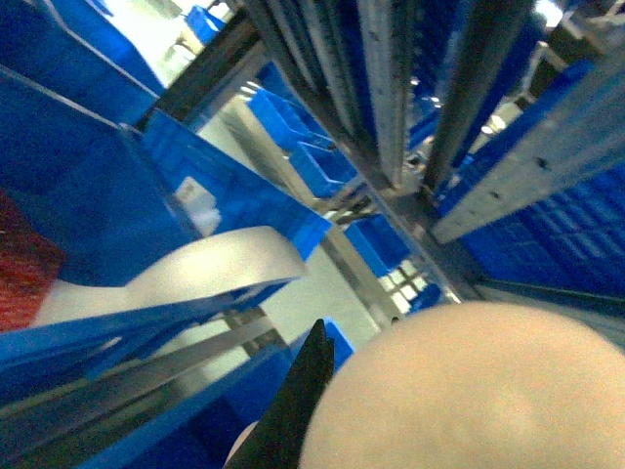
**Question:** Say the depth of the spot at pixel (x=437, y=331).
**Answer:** about 7.5 centimetres

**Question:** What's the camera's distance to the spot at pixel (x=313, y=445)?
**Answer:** about 7.5 centimetres

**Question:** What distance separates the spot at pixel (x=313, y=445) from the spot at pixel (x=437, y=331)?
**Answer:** about 3.2 centimetres

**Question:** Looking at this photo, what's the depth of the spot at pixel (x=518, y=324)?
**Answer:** about 7.2 centimetres

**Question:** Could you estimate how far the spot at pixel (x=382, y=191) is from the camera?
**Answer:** about 71.5 centimetres

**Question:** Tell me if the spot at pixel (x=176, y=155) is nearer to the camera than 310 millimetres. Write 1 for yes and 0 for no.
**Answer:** 0

